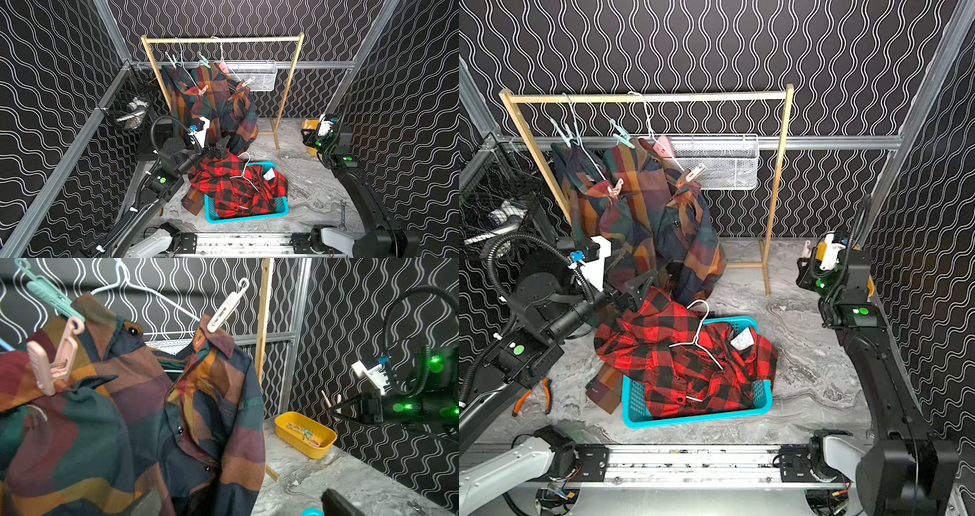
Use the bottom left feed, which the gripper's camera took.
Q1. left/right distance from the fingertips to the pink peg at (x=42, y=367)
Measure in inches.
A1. left by 6.4

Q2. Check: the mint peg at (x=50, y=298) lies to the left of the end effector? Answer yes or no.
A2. Yes.

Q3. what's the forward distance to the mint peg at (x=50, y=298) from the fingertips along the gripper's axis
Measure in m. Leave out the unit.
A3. 0.186

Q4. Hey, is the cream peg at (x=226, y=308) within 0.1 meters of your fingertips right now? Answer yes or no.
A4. No.

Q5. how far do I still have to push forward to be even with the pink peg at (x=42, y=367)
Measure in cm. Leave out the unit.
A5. 7.4

